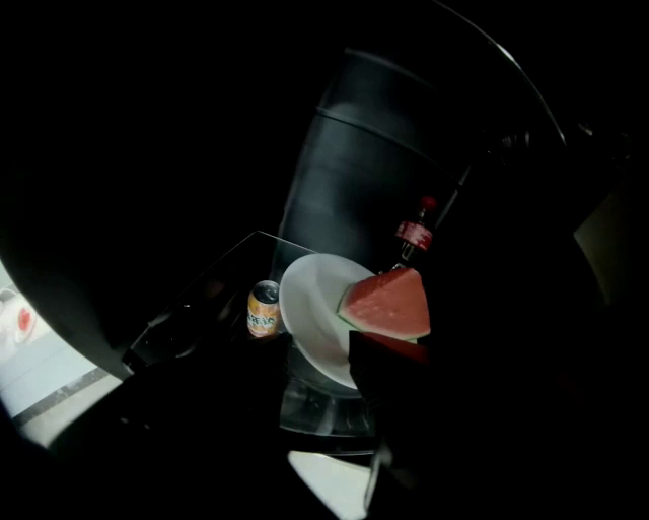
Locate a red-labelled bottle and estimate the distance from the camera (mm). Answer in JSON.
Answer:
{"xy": [413, 236], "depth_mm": 212}

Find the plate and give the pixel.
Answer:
(314, 315)

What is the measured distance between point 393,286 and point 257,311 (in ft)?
0.750

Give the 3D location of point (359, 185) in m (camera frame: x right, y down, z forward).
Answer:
(0.059, -0.127, 0.243)

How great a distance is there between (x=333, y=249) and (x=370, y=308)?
0.193 m

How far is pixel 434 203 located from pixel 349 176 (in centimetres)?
15.1

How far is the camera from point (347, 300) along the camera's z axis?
0.444 ft

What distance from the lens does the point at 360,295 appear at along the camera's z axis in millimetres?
134

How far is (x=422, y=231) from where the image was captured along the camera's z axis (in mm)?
207

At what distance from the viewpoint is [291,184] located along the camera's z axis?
0.260 meters

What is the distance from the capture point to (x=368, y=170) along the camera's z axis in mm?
229

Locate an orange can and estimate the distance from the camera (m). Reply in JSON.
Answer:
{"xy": [264, 310], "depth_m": 0.248}

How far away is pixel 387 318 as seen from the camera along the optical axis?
4.77 inches

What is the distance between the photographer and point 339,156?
0.227 meters

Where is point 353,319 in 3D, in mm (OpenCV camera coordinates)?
(26, 55, 134)

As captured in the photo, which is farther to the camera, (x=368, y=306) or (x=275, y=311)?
(x=275, y=311)

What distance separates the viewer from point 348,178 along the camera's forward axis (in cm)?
24.0
